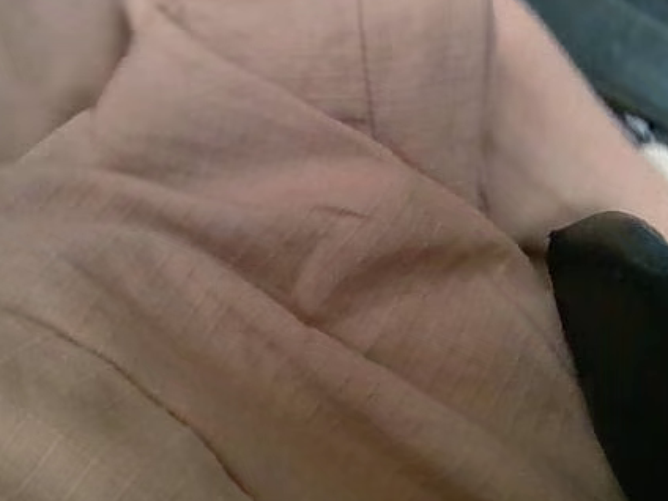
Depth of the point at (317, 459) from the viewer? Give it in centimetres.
The depth is 7.0 cm.
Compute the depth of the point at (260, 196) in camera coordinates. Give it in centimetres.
I'd estimate 8.0 cm.
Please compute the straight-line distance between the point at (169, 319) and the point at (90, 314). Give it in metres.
Somewhere around 0.008 m.
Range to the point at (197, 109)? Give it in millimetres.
That's 82 mm.
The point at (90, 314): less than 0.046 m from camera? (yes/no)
No.
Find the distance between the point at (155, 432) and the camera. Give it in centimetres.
6.4 cm, roughly.
